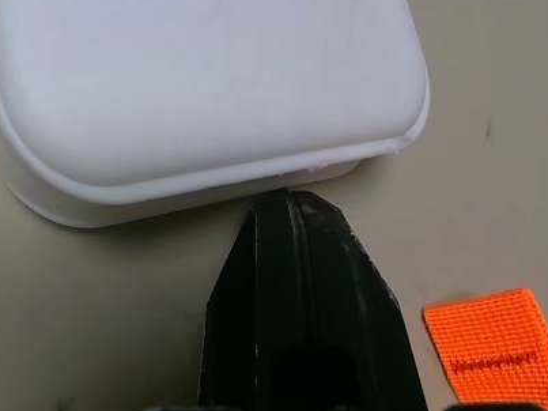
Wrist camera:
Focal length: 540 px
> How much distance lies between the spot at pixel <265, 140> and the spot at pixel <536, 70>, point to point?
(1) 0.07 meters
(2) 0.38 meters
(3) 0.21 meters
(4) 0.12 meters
4
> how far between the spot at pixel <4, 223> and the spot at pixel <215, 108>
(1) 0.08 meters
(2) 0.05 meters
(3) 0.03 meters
2
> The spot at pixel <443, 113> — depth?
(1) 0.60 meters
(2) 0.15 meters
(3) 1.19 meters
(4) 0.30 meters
2
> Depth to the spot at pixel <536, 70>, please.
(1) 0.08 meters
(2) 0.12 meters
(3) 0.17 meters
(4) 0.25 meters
3
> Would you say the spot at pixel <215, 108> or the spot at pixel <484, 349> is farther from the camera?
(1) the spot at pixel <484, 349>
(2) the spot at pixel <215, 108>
1
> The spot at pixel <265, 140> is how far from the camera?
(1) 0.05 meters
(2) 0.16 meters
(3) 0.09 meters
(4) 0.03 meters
3
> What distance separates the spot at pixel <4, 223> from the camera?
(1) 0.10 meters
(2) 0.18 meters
1
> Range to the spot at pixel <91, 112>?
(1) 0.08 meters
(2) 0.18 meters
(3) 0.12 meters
1
